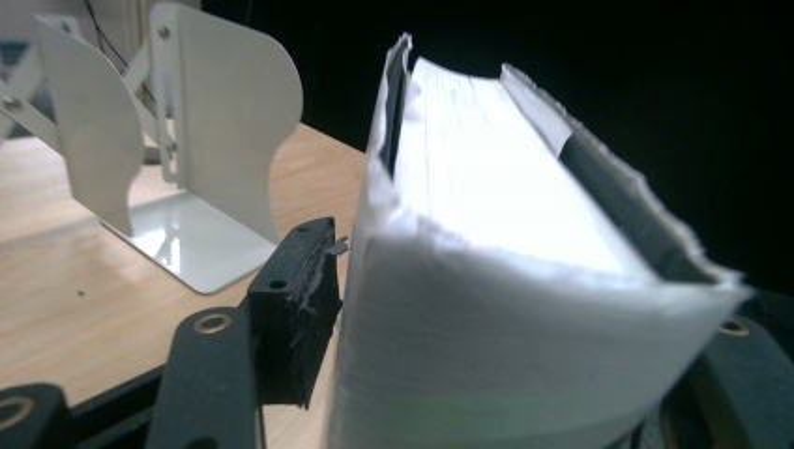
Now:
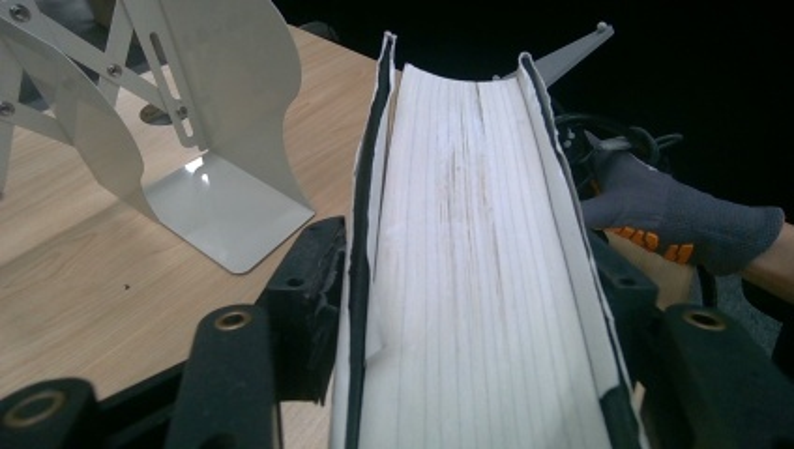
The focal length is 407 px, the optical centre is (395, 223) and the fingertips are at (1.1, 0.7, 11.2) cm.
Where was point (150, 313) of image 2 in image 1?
[103, 319]
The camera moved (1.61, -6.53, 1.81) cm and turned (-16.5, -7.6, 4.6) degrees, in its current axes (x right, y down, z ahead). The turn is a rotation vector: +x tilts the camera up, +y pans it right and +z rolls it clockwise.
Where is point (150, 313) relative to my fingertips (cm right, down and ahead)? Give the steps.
Same point in image 1: (103, 319)
Lens distortion: small
Corrected for the turn = (103, 319) rotated by (16.5, 7.6, -4.6) degrees = (188, 216)
Disparity in y = 216 − 313 = -97 px
Pixels from centre = 216 − 223 = -7 px
Depth = (focal length × move down − pixels from centre × move ahead) / disparity = (407 × (-6.53) − (-7) × 1.81) / (-97) = (-2657.71 − (-12.67)) / (-97) = -2645.04 / (-97) = 27.3 cm
Right of the camera ≈ -16.6 cm
Down from the camera ≈ 6.1 cm
Offset = (right, down, depth) − fingertips = (-16.6, 6.1, 27.3) − (1.1, 0.7, 11.2) = (-17.7, 5.4, 16.1) cm
Would closing now pinch that exact spot? no
